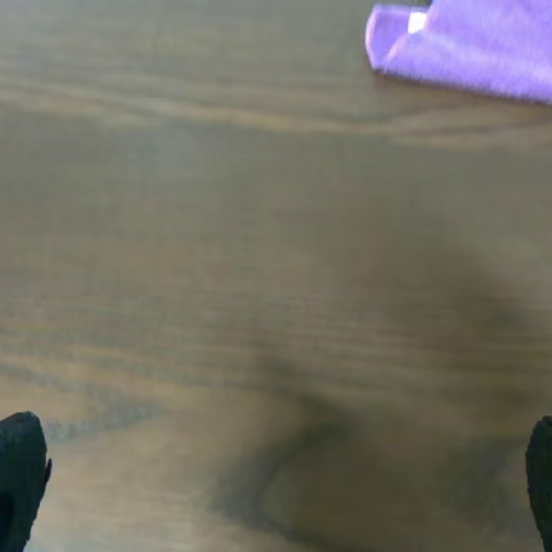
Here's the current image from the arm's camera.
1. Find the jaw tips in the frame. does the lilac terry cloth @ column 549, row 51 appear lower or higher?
higher
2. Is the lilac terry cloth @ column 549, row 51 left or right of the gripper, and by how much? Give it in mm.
right 173 mm
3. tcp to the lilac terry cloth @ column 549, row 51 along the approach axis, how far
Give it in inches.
11.1 in
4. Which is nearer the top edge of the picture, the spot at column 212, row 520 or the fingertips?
the fingertips
